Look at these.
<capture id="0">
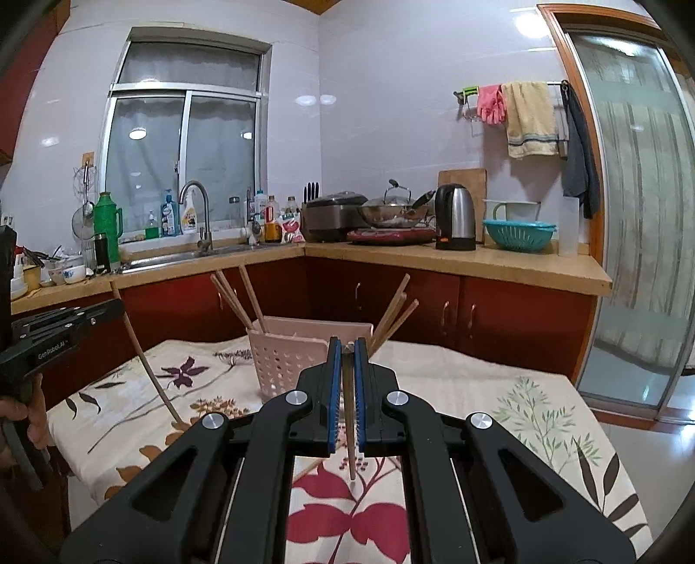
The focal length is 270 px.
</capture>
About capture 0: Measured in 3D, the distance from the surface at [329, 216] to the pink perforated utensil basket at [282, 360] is 0.96 m.
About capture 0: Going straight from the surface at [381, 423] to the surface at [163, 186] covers 1.77 m.
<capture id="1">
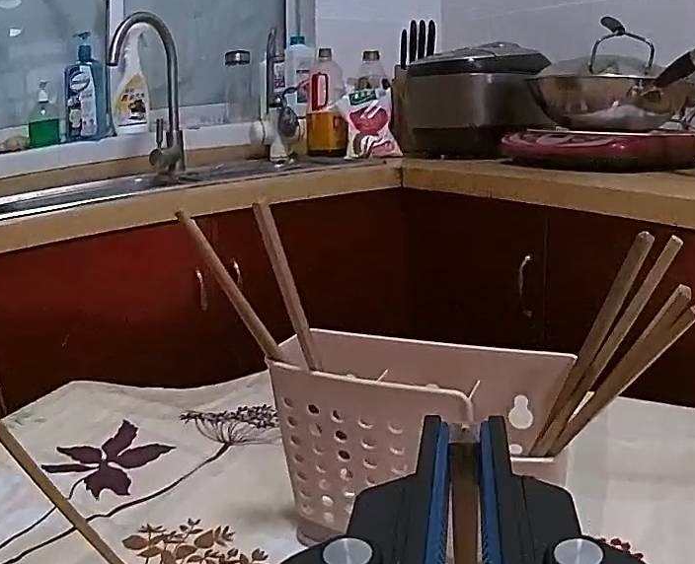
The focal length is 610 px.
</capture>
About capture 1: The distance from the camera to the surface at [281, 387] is 0.38 m.
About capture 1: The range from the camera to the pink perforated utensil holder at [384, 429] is 0.34 m.
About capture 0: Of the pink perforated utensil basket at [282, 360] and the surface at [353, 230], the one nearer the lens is the pink perforated utensil basket at [282, 360].
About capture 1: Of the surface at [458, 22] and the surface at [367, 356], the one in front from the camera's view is the surface at [367, 356].
